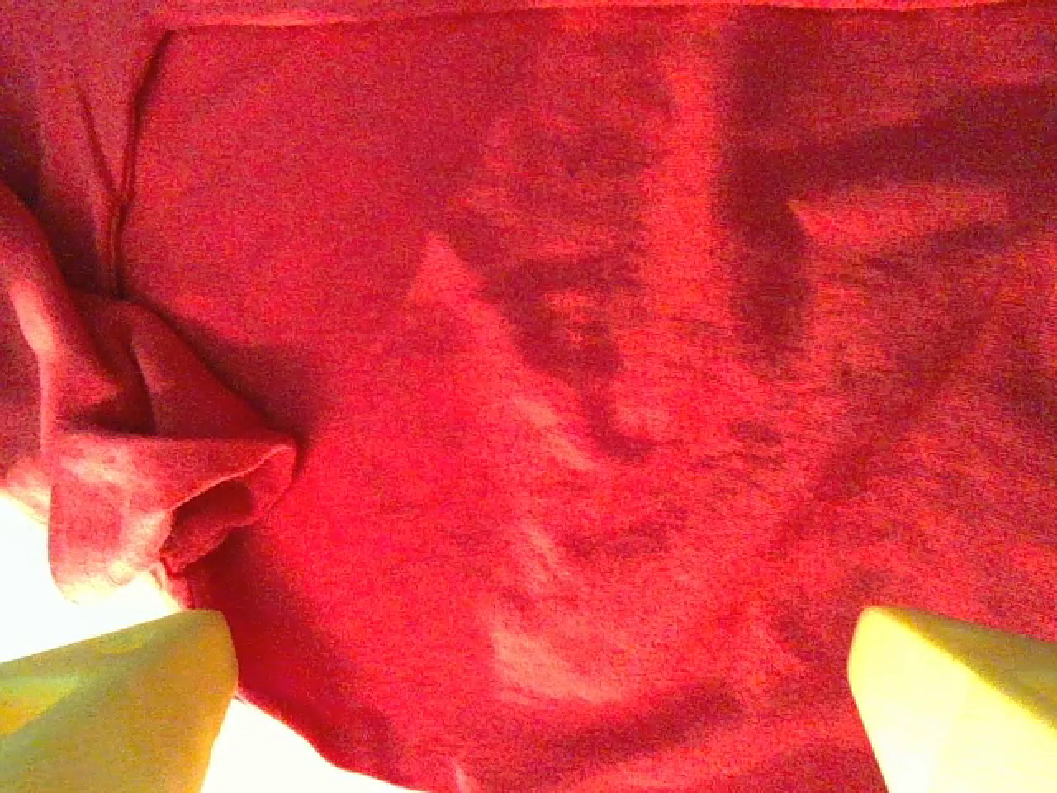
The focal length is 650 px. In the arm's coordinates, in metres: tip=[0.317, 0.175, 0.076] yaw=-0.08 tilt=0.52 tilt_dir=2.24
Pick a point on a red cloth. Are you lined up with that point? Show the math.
Red cloth: at (534, 359)
Spot straight below the gripper: (636, 529)
Error right in the image ≈ -0.024 m
Error up in the image ≈ 0.039 m
Image right, in the arm's axes = (cos(yaw), sin(yaw)) = (cos(-0.08), sin(-0.08)) = (0.997, -0.080)
Image up, in the arm's axes = (-sin(yaw), cos(yaw)) = (0.080, 0.997)
Move = error right · image right + error up · image up = -0.024 · (0.997, -0.080) + 0.039 · (0.080, 0.997) = (-0.021, 0.041) m
Target = tip + move = (0.317, 0.175) + (-0.021, 0.041) = (0.296, 0.216) m
Length of the move = √((-0.021)² + 0.041²) = 0.046 m
Lined up (within 0.02 m)? 0.046 ≥ 0.02, so no
